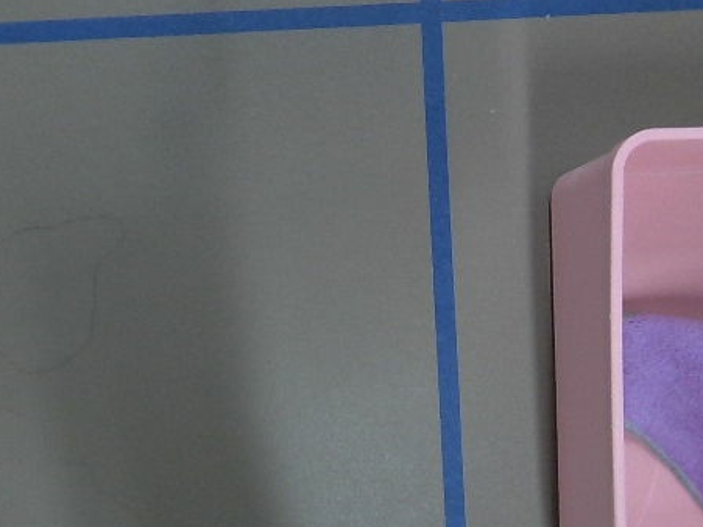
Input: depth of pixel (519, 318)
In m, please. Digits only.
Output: 0.355
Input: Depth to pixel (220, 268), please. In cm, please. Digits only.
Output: 34.9
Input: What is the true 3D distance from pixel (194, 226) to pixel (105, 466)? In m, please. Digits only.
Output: 0.125
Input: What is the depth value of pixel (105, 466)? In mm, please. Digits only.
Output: 355
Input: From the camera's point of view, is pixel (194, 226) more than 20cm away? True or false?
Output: True
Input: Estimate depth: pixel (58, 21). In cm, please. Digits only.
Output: 33.9
